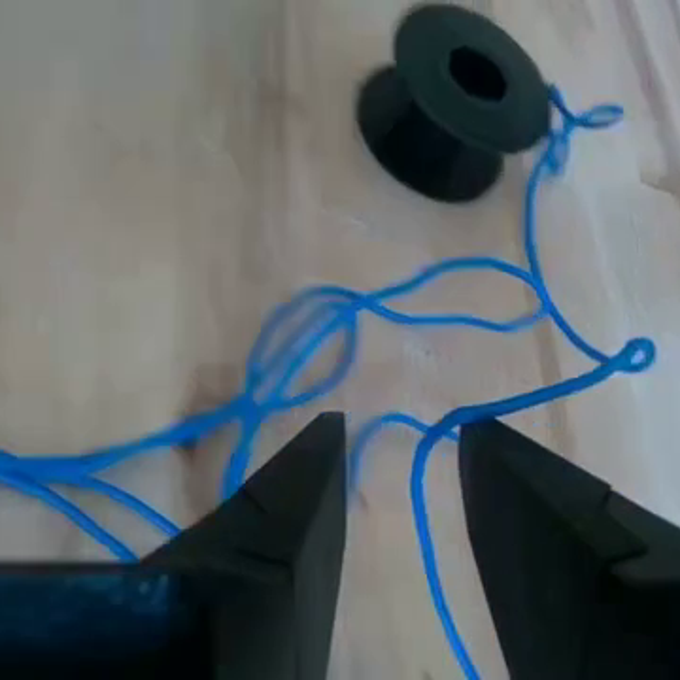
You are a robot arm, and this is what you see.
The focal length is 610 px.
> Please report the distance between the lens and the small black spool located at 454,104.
About 208 millimetres.
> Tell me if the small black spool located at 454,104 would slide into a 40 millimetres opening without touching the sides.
No.
